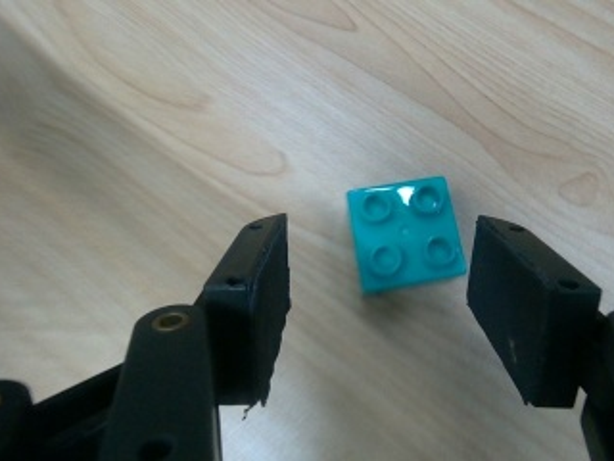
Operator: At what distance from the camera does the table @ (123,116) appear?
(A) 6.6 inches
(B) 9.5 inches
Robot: A
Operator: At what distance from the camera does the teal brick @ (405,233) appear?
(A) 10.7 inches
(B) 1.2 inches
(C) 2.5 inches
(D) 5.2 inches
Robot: D
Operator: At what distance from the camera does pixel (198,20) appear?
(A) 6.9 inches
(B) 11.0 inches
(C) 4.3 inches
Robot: A
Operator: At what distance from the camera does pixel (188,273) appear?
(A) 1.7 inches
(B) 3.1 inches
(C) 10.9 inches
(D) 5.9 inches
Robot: D
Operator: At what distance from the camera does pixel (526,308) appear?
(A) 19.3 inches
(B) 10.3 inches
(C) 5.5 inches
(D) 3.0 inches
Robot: D
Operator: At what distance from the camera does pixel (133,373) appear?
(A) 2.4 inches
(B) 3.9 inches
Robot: A
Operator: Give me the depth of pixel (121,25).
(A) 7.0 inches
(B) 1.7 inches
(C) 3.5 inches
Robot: A
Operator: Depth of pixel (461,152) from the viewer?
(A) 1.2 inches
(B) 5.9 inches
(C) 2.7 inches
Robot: B
